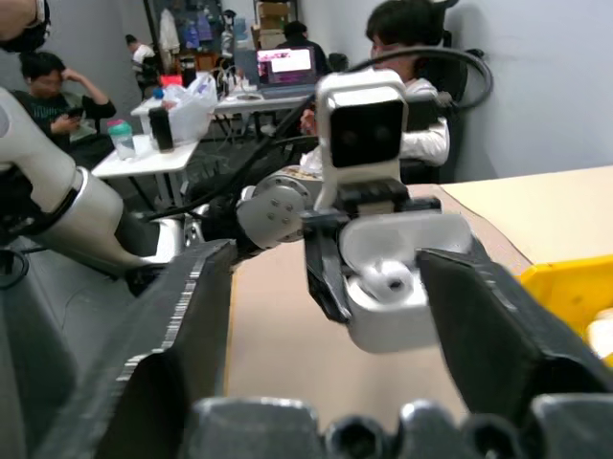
Q: Tell me whether point [601, 347] is closer to the camera than point [318, 440].
A: No
Q: Tell me how far it is between point [329, 134] and point [601, 347]. Give it in m.
A: 0.333
Q: Find the distance between point [405, 24] and the camera. Give it in m.
A: 1.083
Q: What's the distance from my viewpoint to point [172, 349] (m)?
A: 0.061
Q: What depth does the camera see point [329, 134] at (m)?
A: 0.202
